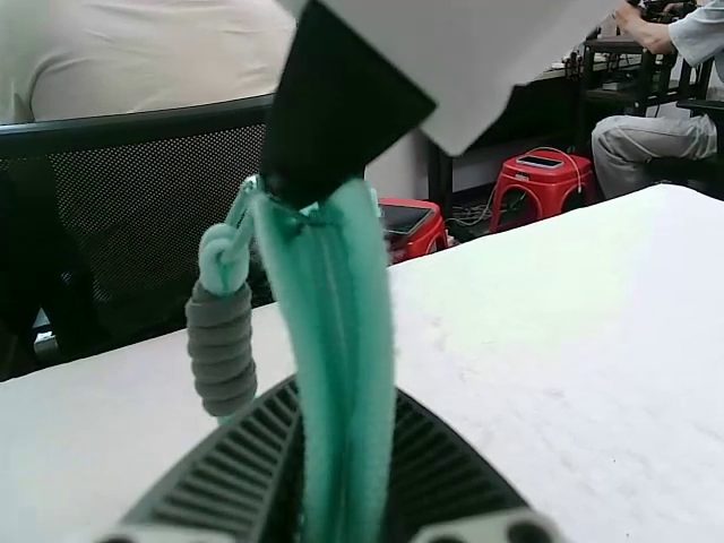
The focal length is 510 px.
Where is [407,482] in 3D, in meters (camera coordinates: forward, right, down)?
(0.098, 0.009, 0.041)

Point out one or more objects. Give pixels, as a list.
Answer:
- grey pull charm [221,352]

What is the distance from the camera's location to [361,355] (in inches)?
3.89

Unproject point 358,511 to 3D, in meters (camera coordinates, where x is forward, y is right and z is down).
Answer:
(0.100, -0.001, 0.048)

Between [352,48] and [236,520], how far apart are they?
78 millimetres

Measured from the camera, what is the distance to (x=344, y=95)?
0.265 feet

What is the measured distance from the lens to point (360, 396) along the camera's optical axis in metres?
0.099

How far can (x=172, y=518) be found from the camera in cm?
8.6

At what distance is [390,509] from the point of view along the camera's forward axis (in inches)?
3.80

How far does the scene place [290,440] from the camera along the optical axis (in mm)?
102

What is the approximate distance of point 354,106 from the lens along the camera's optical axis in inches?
3.23

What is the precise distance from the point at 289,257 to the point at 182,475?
0.045 m

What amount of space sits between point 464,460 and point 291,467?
3.4 cm

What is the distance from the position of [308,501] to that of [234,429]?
21mm

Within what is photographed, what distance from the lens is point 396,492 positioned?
0.097 metres
